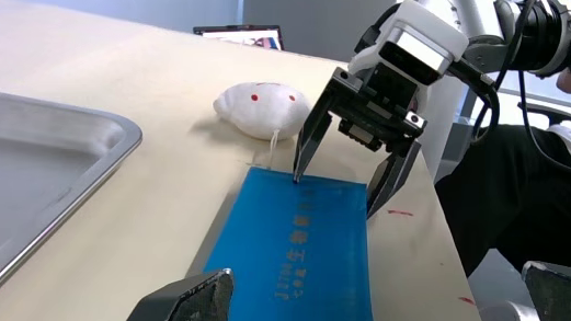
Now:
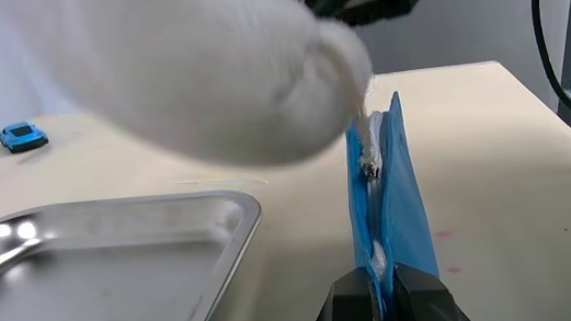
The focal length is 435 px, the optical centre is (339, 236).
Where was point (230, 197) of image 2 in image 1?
[116, 120]
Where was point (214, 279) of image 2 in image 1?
[83, 180]
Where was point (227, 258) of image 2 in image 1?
[100, 167]
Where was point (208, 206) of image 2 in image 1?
[94, 123]
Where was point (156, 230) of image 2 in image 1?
[37, 131]
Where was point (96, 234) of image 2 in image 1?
out of view
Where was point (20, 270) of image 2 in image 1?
out of view
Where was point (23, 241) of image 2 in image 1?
out of view
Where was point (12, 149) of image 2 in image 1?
out of view
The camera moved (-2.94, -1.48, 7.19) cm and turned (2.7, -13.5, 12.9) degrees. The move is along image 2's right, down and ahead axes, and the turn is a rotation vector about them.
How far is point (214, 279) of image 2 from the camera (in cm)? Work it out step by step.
In image 1: (83, 180)
Lens distortion: small
Corrected for the turn = (83, 180) rotated by (-2.7, 13.5, -12.9) degrees = (203, 247)
Parallax in y = 247 - 279 = -32 px
Pixels from centre = 247 - 236 = 11 px
Depth = (focal length · move down - pixels from centre · move ahead) / parallax = (435 · (-1.48) - 11 · 7.19) / (-32) = (-643.8 - 79.09) / (-32) = -722.89 / (-32) = 22.6 cm
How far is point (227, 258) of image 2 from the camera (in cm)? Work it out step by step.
In image 1: (100, 167)
Lens distortion: small
Corrected for the turn = (100, 167) rotated by (-2.7, 13.5, -12.9) degrees = (214, 232)
Parallax in y = 232 - 258 = -26 px
Pixels from centre = 232 - 236 = -4 px
Depth = (focal length · move down - pixels from centre · move ahead) / parallax = (435 · (-1.48) - (-4) · 7.19) / (-26) = (-643.8 - (-28.76)) / (-26) = -615.04 / (-26) = 23.7 cm
